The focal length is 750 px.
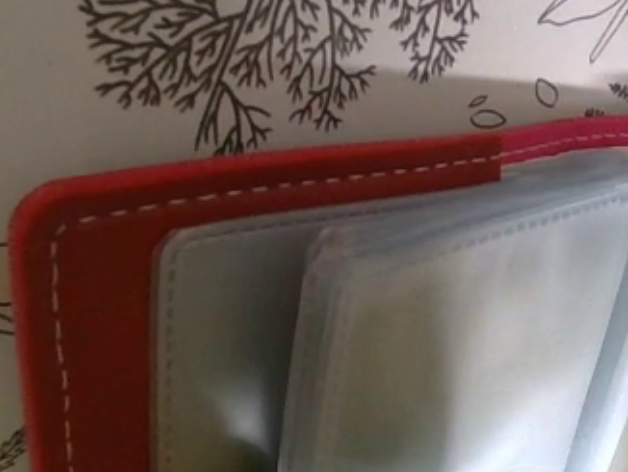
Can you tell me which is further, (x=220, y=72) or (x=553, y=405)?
(x=553, y=405)

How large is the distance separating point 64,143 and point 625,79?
80mm

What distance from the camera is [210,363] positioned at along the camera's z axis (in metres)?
0.087

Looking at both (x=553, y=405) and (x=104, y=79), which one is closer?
(x=104, y=79)

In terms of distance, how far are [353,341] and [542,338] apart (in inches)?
1.35

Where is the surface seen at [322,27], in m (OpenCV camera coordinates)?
(0.001, -0.023, 0.083)

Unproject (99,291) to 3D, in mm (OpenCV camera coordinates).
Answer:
(-22, 6, 79)

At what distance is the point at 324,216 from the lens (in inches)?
3.43

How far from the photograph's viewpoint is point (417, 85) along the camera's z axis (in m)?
0.092

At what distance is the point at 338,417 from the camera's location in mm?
91

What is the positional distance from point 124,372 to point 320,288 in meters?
0.023

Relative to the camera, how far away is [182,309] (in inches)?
3.26

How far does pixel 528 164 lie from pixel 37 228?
0.063 metres

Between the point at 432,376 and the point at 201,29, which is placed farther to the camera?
the point at 432,376

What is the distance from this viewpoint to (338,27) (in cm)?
8.4

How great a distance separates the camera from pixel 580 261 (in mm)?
105

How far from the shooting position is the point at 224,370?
8.8 centimetres

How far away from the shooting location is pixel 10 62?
2.75 inches

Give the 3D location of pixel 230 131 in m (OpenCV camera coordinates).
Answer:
(-0.009, -0.011, 0.083)
